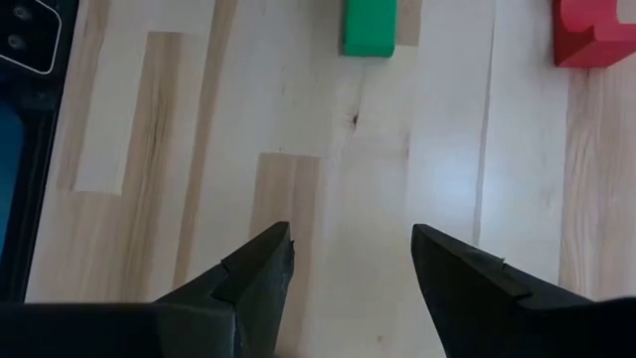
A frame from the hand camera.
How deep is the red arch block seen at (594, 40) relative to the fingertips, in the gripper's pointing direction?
7.7 cm
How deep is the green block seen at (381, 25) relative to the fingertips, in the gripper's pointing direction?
10.9 cm
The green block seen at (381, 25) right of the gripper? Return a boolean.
true
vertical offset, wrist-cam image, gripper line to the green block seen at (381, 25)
up by 7.4 cm
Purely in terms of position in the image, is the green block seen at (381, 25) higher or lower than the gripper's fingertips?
higher
